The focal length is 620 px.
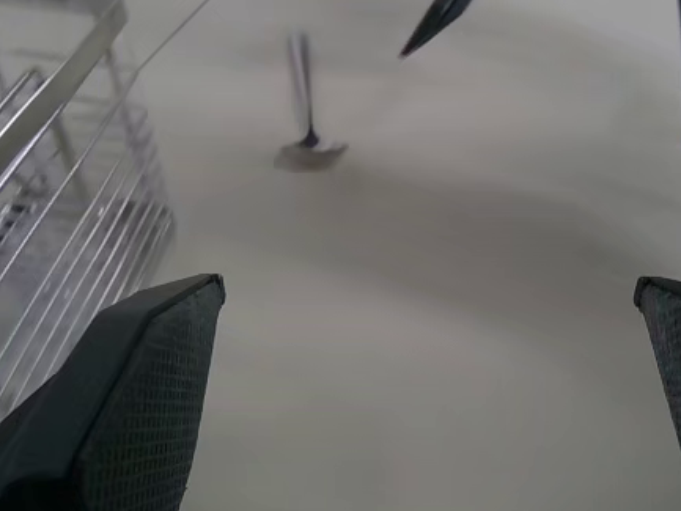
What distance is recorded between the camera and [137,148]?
264mm

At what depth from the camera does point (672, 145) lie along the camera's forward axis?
0.405 meters

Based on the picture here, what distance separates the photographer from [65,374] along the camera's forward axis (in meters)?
0.068

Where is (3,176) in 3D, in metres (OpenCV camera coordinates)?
(-0.094, -0.022, 0.177)

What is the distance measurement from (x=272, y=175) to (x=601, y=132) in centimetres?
22.2

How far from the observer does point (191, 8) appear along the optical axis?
482 mm

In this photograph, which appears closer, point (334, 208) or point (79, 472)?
point (79, 472)

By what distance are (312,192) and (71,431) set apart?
295 mm

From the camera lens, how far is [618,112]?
16.73 inches

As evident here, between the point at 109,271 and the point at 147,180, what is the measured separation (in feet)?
0.148

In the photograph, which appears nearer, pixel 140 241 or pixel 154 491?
pixel 154 491

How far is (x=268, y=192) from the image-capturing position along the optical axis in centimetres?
35.0

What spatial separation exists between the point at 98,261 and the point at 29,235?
0.066 metres

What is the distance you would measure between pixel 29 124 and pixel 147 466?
14.6 centimetres

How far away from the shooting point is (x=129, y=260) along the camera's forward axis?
303 millimetres

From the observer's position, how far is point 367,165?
366 mm

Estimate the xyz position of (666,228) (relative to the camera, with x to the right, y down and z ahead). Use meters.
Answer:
(0.189, -0.016, 0.351)

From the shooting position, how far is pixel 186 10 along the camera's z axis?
47.9 centimetres

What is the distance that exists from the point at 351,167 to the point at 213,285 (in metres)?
0.271

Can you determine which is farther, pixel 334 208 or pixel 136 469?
pixel 334 208

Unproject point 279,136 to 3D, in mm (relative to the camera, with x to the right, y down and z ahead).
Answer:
(-37, -72, 379)
